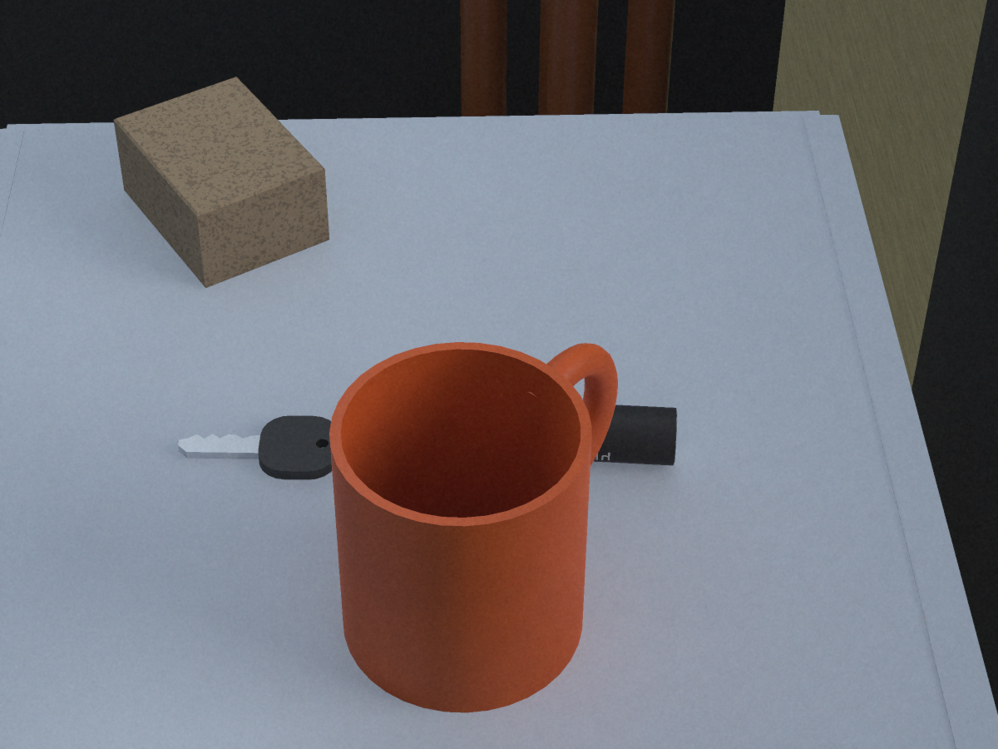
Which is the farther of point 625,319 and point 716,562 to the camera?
point 625,319

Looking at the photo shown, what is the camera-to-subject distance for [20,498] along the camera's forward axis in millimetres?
640

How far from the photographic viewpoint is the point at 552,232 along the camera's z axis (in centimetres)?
73.7

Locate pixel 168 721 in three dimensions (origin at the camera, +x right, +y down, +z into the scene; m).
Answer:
(-0.093, 0.097, 0.577)

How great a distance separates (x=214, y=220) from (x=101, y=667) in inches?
6.82

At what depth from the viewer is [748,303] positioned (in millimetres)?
709

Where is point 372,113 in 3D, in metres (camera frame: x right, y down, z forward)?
(-0.086, -0.178, 1.402)

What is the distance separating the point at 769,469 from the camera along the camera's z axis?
650 millimetres

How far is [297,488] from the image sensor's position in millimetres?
644

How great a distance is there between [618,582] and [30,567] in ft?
0.580

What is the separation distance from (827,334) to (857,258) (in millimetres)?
43

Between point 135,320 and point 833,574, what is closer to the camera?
point 833,574

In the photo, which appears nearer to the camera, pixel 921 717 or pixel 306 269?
pixel 921 717

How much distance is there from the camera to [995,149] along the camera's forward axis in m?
1.359

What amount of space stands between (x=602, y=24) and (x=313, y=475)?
2.524 ft

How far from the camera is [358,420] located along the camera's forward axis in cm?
57.2

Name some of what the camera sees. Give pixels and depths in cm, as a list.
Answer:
- mug (470, 576): 54.1 cm
- box (222, 181): 70.4 cm

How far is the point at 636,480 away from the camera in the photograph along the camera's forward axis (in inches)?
25.46
